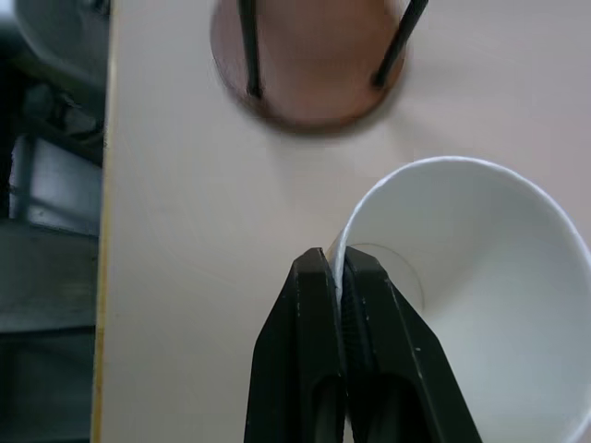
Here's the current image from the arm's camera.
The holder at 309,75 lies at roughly 20 centimeters from the camera.
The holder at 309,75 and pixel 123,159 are 11 centimeters apart.
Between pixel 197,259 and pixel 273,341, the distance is 13 centimeters.
